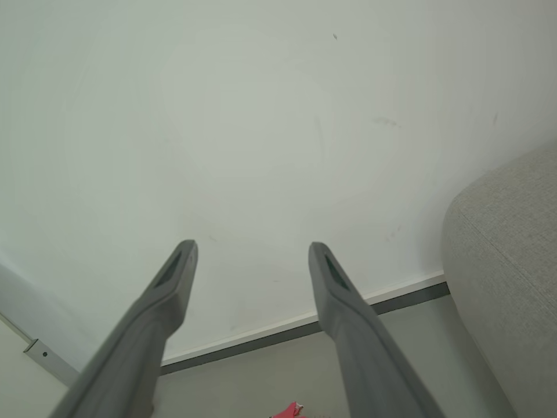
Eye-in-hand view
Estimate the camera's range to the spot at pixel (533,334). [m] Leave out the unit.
0.25

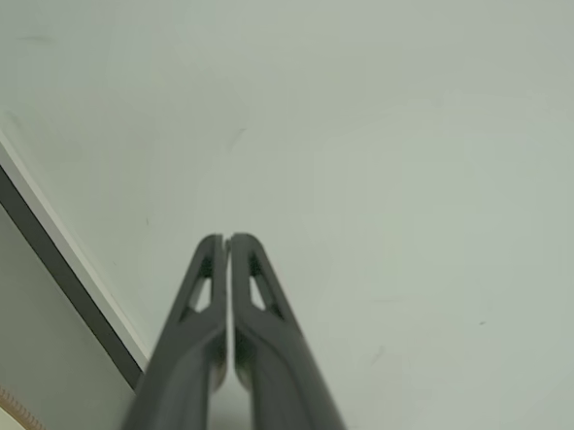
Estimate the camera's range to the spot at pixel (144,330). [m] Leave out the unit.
0.79

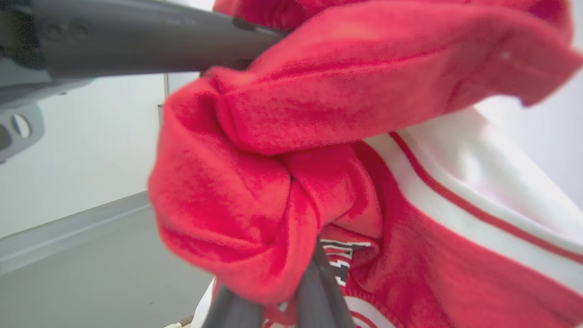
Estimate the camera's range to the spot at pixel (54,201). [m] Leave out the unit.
0.59

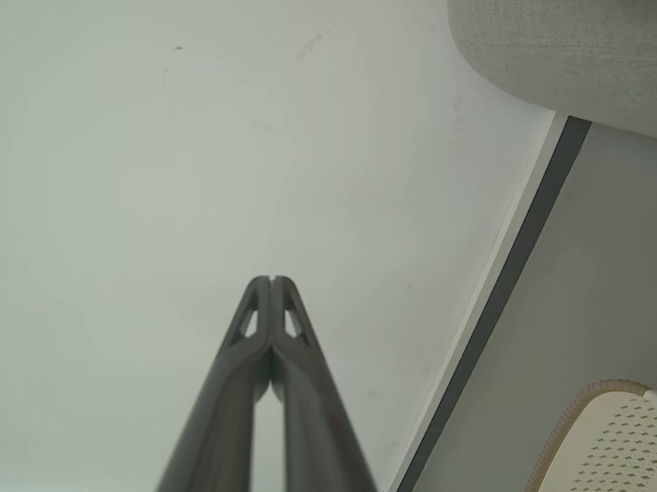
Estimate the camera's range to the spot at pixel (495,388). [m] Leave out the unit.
0.76

